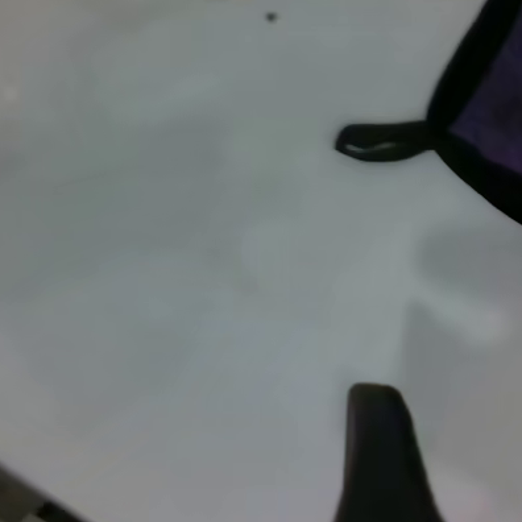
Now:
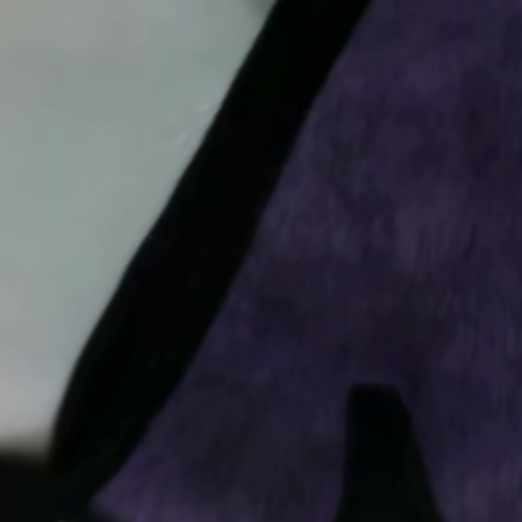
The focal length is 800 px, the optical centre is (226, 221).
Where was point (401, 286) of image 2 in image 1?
out of view
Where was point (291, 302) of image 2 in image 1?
[512, 50]
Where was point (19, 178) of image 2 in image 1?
[390, 9]
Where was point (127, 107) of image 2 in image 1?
out of view
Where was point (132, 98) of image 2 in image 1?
out of view
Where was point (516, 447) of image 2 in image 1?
out of view
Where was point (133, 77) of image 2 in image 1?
out of view
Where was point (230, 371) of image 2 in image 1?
[484, 82]
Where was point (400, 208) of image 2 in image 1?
out of view
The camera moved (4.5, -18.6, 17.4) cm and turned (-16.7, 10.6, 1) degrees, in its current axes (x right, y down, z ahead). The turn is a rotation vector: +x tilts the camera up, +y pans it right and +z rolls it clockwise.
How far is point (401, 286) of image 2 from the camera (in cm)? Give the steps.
In image 1: out of view, so can't triangulate
Estimated depth: about 14.4 cm
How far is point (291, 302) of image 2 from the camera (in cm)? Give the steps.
In image 1: (512, 50)
Lens distortion: small
With the camera's turn undone = (512, 50) rotated by (16.7, -10.6, -1) degrees = (370, -207)
Disparity in y = -207 - 302 = -509 px
Pixels from centre = -207 - 221 = -428 px
Depth = (focal length * move down - pixels from centre * move ahead) / disparity = (800 * (-18.6) - (-428) * 17.4) / (-509) = (-14880 - (-7447.2)) / (-509) = -7432.8 / (-509) = 14.6 cm
